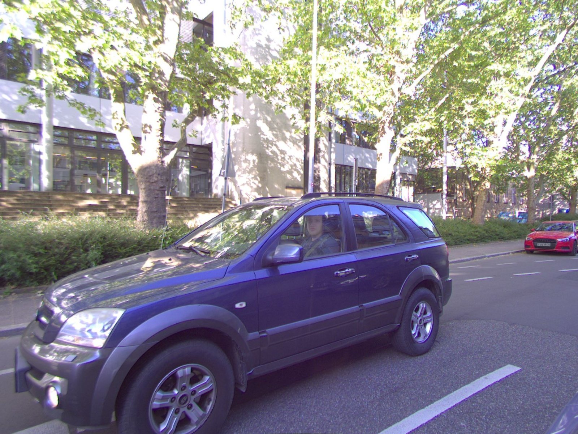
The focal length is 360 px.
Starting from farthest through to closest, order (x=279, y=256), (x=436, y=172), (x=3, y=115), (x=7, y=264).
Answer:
(x=436, y=172) > (x=3, y=115) > (x=7, y=264) > (x=279, y=256)

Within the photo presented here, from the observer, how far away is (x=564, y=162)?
25.3 metres

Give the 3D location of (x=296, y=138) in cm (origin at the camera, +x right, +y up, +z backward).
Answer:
(46, 435, -2065)

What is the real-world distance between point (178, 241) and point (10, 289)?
4.62 meters

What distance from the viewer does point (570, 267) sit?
10.4 m

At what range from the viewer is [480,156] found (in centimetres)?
1939

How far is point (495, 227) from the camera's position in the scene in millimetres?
18909

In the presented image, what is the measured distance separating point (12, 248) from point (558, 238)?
17.8 meters

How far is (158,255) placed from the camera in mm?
3011

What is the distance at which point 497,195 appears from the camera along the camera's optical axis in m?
55.6

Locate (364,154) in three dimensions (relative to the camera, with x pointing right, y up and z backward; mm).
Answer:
(6684, 5332, -31607)

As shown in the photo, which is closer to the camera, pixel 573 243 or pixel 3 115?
pixel 573 243

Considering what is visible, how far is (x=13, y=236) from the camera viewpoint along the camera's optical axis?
21.7 ft

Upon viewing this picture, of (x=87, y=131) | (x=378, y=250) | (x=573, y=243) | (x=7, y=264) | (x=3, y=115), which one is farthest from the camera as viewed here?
(x=87, y=131)

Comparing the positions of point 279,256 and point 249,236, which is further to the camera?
point 279,256

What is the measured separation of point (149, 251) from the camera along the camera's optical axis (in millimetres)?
3314

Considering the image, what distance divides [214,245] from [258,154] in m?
16.6

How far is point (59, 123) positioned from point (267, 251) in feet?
58.5

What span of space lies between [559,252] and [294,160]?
1338cm

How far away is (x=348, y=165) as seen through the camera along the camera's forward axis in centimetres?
3279

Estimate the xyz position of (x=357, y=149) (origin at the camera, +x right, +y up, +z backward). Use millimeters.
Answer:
(5985, 5707, -31075)

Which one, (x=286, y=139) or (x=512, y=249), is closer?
(x=512, y=249)

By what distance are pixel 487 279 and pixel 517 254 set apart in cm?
739
